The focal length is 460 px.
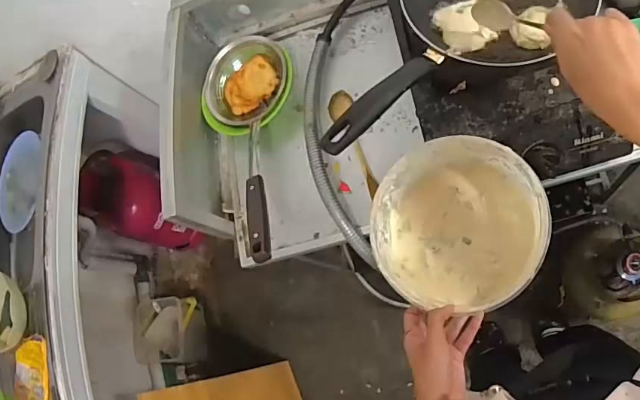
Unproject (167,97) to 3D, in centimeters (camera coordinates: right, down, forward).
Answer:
(-24.2, -14.7, 67.2)

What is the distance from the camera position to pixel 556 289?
1109 mm

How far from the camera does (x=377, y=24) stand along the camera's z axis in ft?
2.509

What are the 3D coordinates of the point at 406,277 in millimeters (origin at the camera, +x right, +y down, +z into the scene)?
(95, 86, 505)

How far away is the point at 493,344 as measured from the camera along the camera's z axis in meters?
1.201

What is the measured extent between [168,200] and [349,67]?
0.366 metres

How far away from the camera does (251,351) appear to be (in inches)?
57.81

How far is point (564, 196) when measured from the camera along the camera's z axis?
106.7cm

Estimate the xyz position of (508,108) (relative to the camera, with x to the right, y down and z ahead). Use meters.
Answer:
(0.225, -0.112, 0.519)

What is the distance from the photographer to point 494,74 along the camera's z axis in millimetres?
534

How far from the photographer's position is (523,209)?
0.474 metres

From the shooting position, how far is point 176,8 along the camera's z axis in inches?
28.10

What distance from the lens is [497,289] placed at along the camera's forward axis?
467 millimetres
